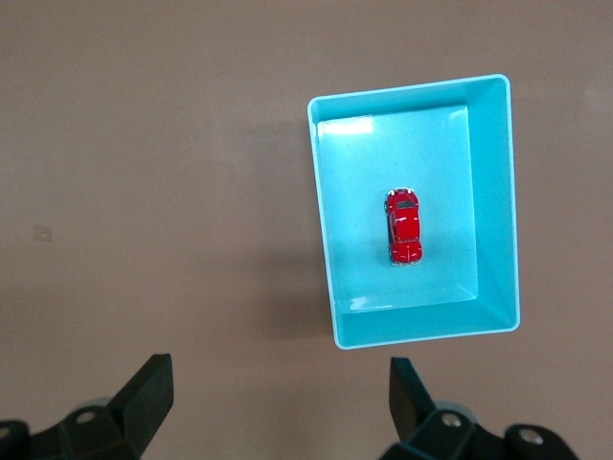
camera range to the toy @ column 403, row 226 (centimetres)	52.3
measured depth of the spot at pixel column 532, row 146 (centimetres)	54.0
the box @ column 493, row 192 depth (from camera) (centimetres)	49.8
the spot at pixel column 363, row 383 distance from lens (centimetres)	59.5
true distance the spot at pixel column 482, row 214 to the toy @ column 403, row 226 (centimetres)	12.0
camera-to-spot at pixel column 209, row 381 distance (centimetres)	60.0
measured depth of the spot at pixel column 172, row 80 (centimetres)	53.8
